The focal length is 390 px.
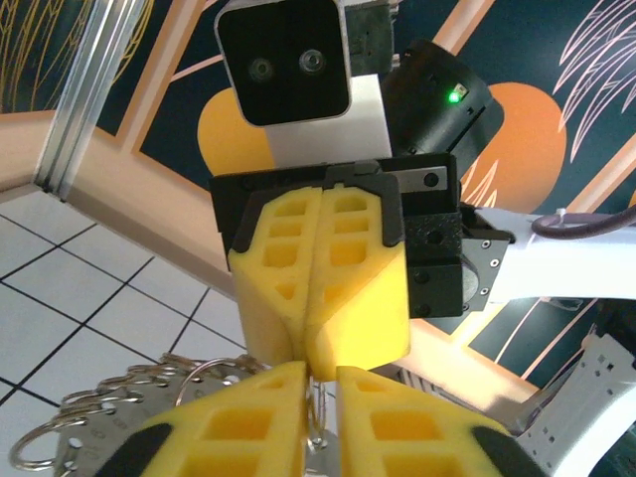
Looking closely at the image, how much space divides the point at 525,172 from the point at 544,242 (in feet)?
1.423

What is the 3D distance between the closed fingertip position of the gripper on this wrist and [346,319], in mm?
16

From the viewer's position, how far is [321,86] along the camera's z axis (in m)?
0.142

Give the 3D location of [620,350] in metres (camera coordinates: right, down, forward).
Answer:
(0.289, 0.104, 0.369)

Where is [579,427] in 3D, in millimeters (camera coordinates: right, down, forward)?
(270, 192, 399)

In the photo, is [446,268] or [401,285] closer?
[401,285]

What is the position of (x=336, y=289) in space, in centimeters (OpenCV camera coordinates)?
(0.5, 1.2, 9.7)

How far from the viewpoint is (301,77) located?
0.460ft

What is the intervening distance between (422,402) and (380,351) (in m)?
0.033

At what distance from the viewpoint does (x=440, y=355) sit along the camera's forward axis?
30.68 inches

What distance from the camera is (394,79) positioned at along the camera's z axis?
0.723 ft

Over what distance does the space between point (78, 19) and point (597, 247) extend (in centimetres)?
65.3

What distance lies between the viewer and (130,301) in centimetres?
51.8

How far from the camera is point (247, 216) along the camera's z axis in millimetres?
130

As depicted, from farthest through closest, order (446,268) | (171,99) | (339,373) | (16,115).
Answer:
1. (171,99)
2. (16,115)
3. (446,268)
4. (339,373)

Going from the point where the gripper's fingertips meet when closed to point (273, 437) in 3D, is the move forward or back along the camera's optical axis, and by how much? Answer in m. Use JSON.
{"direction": "back", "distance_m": 0.032}

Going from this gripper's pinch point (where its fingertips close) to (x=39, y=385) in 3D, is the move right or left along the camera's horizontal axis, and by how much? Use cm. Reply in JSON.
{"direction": "left", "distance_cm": 26.2}

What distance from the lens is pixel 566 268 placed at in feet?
0.904

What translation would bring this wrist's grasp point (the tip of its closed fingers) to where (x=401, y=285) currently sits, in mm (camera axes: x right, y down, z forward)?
(22, -22, 12)

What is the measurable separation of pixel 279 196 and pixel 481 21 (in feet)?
1.903

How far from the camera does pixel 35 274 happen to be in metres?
0.465

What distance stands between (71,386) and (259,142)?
426 mm

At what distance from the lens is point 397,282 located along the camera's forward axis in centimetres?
10.4

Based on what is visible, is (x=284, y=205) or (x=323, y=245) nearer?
(x=323, y=245)

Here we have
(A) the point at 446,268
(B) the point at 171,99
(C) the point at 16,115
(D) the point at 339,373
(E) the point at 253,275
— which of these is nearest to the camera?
(D) the point at 339,373

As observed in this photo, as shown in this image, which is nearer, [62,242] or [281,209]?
[281,209]

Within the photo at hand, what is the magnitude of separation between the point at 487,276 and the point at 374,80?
6.62 inches
